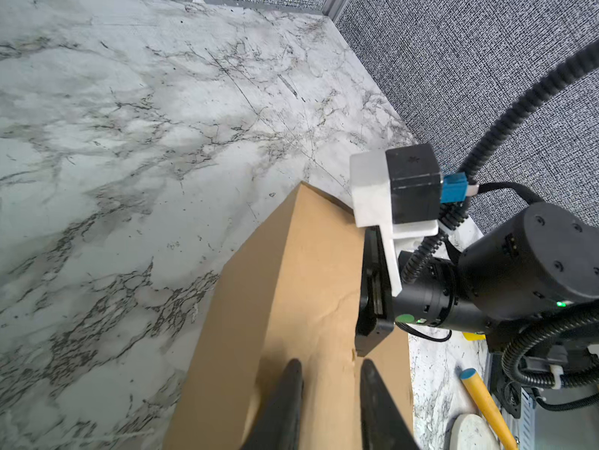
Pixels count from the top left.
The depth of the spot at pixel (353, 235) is 13.9 centimeters.
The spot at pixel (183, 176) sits 27.5 centimeters from the camera.
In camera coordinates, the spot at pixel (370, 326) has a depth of 16.2 centimeters.
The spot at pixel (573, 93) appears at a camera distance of 44.3 centimeters.
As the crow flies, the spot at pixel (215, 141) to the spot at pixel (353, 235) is 23.4 centimeters.
